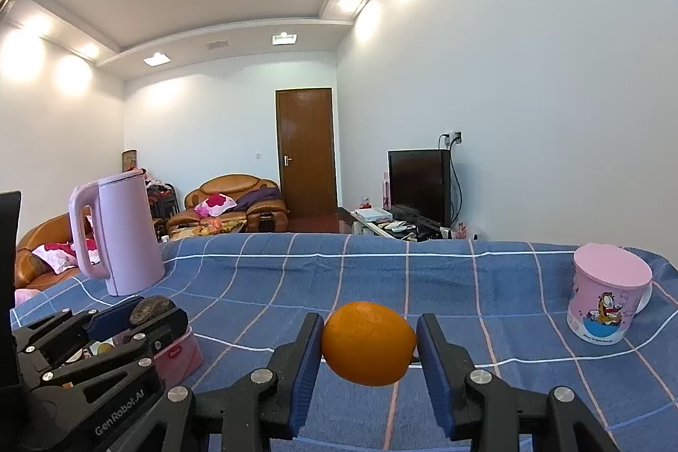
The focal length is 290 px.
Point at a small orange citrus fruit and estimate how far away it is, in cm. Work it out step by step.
Pixel: (368, 343)
Edges: (323, 330), (411, 357)
Span in the image = sqrt((411 - 323)^2 + (357 - 330)^2) = 92 px
Real span ≈ 3.6 cm
Depth = focal length * real span / span in the image = 290 * 3.6 / 92 = 11.3 cm
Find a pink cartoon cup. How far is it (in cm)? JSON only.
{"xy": [611, 279], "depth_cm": 20.5}
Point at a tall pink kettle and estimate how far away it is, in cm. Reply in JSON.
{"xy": [131, 267], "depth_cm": 38.4}
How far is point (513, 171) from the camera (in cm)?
120.3
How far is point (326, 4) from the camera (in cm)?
242.7
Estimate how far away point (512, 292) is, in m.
0.329
